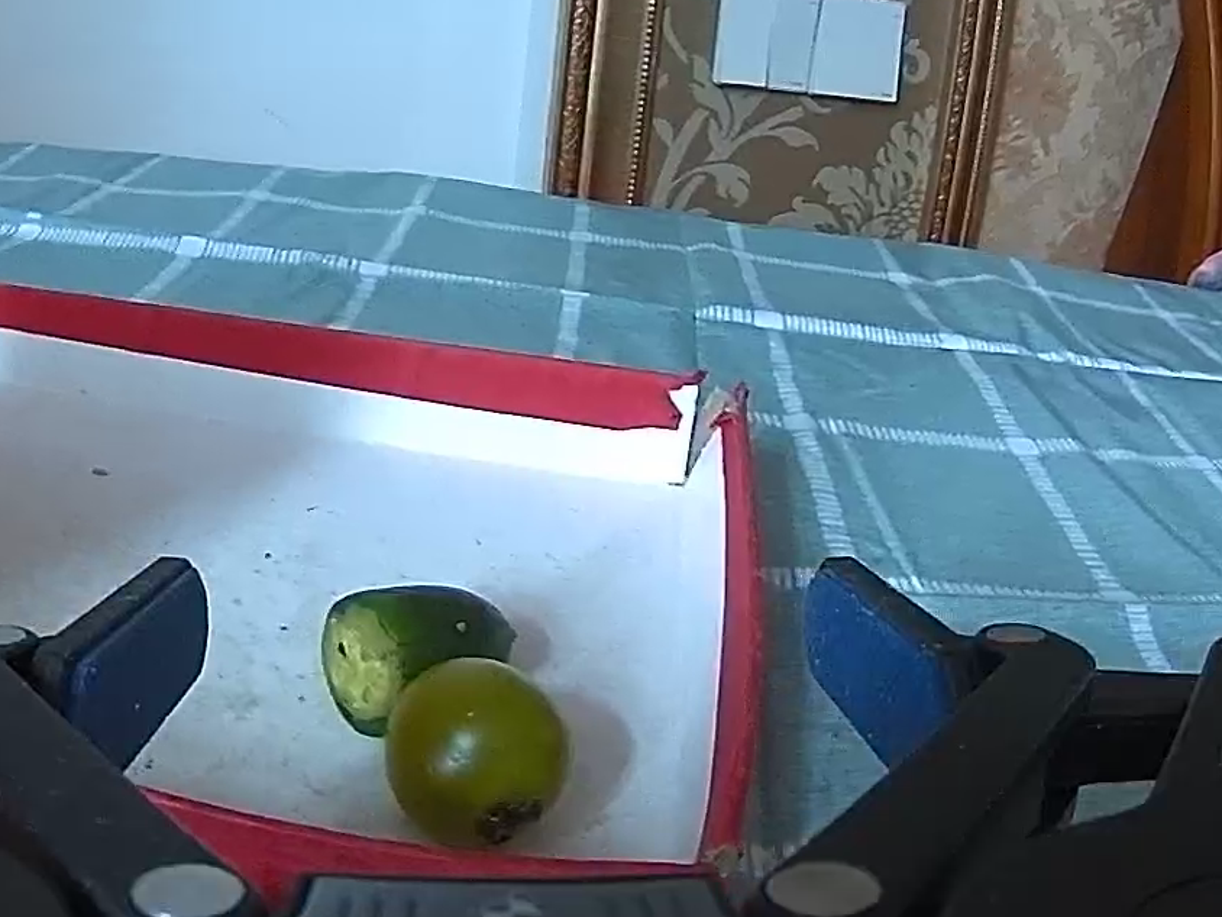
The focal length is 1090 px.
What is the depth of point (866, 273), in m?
0.567
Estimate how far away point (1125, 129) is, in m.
1.009
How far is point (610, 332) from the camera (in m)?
0.452
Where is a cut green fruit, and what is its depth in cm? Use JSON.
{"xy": [411, 642], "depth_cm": 21.0}
